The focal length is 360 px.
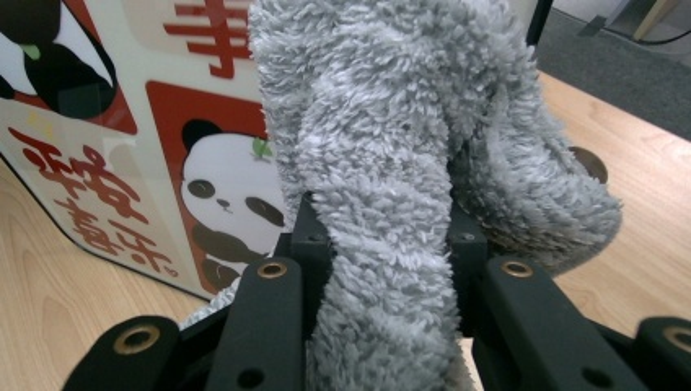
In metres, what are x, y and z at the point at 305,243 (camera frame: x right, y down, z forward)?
(-0.008, 0.010, 0.076)

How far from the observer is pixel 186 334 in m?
0.065

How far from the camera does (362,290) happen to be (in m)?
0.074

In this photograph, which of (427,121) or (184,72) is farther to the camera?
(184,72)

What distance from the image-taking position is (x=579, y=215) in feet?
0.271

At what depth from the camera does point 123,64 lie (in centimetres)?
14.7

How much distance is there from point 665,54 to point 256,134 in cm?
160.3

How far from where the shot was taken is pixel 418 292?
0.074 meters

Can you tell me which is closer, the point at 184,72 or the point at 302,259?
the point at 302,259

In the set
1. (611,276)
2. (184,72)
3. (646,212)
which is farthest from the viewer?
(646,212)

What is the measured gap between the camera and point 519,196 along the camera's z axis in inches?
3.27

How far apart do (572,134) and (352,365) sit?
322 mm

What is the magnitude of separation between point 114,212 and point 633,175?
1.277 ft

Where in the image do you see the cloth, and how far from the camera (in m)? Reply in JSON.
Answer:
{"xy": [391, 163], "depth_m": 0.077}

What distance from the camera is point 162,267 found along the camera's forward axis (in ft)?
0.863

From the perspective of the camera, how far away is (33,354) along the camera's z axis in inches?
10.51

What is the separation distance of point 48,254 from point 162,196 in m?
0.200

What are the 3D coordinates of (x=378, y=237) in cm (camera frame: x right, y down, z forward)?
(0.7, 0.9, 7.6)
